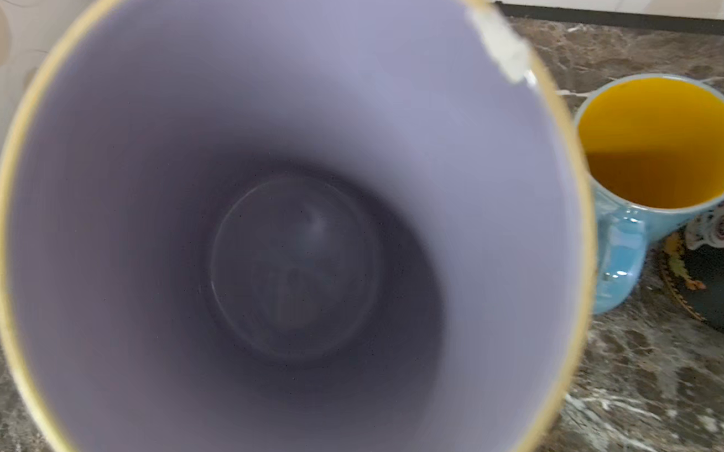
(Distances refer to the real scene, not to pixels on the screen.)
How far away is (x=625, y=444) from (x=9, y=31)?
831mm

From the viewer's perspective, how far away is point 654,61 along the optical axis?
0.392m

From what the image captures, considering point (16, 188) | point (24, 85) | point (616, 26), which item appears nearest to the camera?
point (16, 188)

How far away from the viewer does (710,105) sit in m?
0.260

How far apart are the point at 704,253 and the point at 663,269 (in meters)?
0.044

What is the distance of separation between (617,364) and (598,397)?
1.07 inches

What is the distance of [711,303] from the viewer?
0.291m

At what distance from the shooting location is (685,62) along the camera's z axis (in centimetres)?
38.8

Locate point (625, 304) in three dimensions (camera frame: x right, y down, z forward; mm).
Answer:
(201, 58, 323)

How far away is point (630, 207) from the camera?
0.238 meters

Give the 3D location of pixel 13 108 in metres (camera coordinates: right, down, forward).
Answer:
(-0.535, -0.171, 0.498)

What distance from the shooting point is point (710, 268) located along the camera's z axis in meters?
0.279

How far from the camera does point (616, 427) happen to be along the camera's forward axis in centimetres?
29.4

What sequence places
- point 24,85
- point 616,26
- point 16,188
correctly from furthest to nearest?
point 24,85
point 616,26
point 16,188

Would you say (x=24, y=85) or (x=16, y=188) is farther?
(x=24, y=85)

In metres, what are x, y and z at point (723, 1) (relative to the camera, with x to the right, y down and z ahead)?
(0.330, -0.194, 0.411)

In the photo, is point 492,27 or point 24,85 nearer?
point 492,27

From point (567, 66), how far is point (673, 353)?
9.97 inches

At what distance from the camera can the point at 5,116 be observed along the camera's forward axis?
0.490 meters

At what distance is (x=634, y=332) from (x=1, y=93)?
2.627 ft

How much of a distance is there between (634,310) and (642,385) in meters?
0.051

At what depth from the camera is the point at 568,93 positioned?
1.288 feet

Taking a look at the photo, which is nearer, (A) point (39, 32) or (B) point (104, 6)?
(B) point (104, 6)
